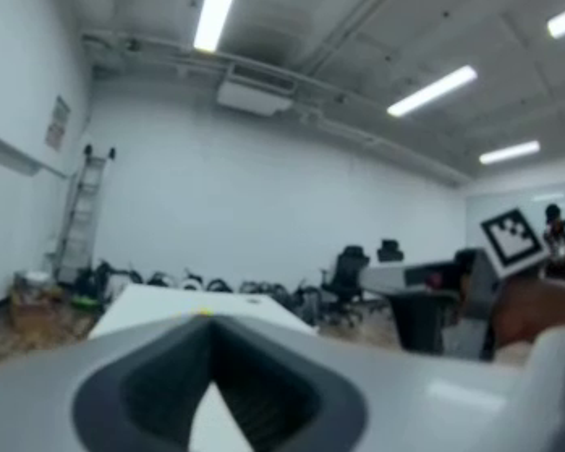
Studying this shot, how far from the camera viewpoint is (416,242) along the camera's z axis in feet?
17.202

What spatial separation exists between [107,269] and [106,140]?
1.753 meters

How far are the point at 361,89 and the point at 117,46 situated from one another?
3.855m

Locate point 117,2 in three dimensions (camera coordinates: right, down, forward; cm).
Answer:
(-154.0, -231.9, 149.5)

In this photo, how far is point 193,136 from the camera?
3132mm

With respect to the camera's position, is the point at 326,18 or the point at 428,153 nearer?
the point at 326,18

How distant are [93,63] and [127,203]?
2.029 m

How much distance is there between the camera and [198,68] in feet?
8.588

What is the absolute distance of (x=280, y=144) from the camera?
3792 mm

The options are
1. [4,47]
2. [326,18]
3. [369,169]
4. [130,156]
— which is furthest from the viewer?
[369,169]

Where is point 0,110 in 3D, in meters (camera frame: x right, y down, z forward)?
(-1.959, -0.797, 0.870)

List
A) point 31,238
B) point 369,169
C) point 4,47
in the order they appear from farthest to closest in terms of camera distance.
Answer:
point 369,169
point 31,238
point 4,47

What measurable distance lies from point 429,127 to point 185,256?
526.4cm

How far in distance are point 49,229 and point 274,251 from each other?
3.064m

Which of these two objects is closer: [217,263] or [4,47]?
[4,47]

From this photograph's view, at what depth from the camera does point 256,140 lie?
11.798ft

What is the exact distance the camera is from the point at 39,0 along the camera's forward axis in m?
0.799

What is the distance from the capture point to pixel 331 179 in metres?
4.225

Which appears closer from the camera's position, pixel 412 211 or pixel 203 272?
pixel 203 272

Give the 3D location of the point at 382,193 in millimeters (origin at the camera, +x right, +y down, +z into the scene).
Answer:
(1948, -587, 4788)

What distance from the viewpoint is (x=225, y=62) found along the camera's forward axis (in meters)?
2.725

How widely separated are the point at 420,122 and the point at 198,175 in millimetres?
4384

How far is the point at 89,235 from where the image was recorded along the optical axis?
2.432m
